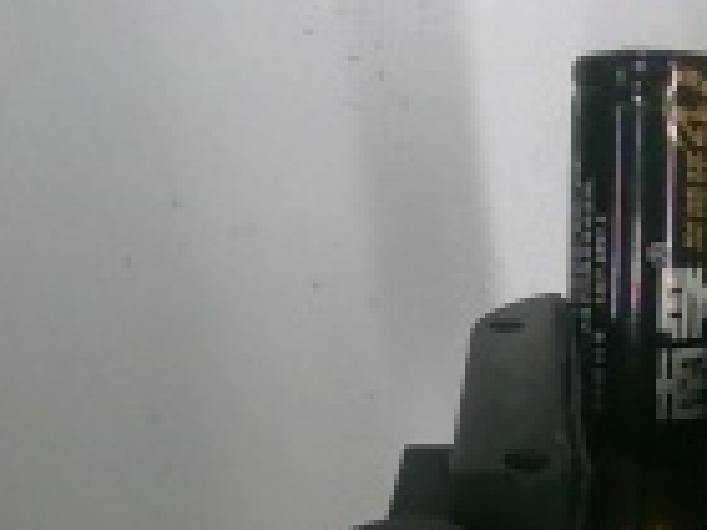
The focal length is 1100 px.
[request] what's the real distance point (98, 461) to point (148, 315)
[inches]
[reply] It's about 1.0 inches.
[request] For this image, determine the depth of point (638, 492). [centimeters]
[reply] About 9.5 centimeters from the camera.
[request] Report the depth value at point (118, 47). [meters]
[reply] It's 0.159 meters away.
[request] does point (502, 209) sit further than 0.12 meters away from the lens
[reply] yep
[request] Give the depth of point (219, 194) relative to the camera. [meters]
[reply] I'd say 0.160 meters.
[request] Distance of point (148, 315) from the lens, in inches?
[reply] I'd estimate 6.5 inches.
